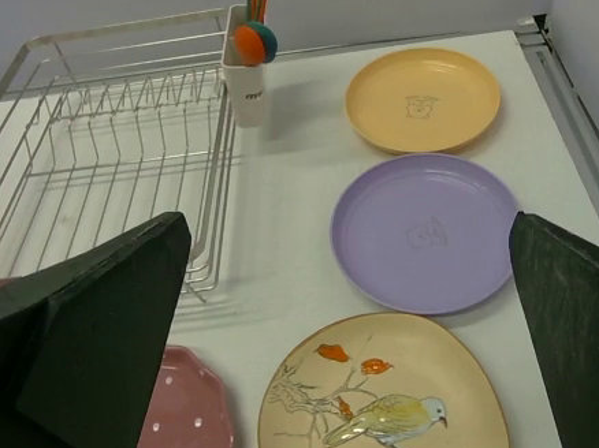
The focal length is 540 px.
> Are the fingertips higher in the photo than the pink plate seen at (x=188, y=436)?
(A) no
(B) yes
B
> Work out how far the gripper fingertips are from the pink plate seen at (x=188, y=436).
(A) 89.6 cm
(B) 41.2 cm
B
